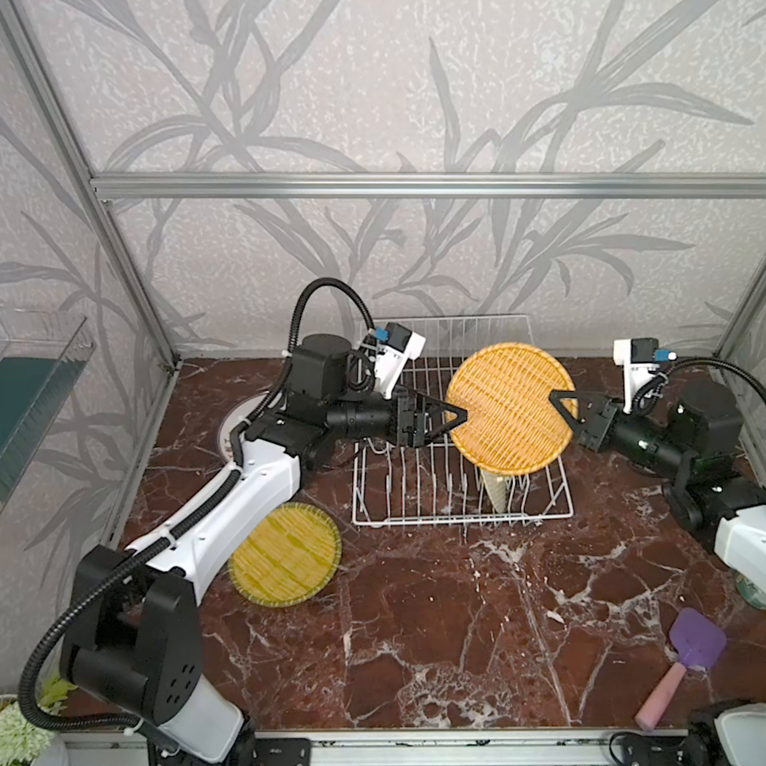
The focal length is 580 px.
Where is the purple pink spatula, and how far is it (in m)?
(695, 640), 0.856 m
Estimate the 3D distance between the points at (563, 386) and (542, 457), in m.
0.099
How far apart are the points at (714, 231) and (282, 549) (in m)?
0.945
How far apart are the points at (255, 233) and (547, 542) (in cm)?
74.8
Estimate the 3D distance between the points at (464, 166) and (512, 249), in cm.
19.0
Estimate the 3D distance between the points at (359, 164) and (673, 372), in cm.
60.1
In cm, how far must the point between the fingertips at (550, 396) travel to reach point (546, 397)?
0.6
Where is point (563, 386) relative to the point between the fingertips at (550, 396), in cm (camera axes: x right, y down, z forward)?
1.5, -1.3, -0.7
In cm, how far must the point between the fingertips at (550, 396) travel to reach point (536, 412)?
2.8
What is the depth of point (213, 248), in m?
1.076
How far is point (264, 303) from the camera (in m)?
1.176
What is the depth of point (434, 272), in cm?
112.6
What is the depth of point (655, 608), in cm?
89.3
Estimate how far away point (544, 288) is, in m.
1.163
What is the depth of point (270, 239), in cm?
106.8
